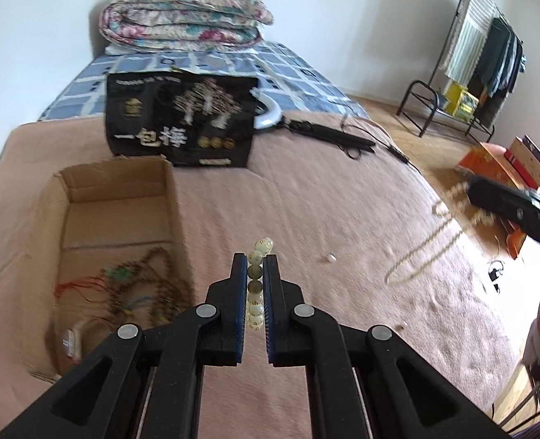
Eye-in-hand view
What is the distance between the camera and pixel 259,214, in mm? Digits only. 356
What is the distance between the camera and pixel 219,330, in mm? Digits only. 77
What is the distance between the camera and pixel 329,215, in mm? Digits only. 386
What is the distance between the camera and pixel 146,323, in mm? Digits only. 220
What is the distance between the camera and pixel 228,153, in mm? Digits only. 381
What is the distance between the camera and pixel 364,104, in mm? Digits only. 1756
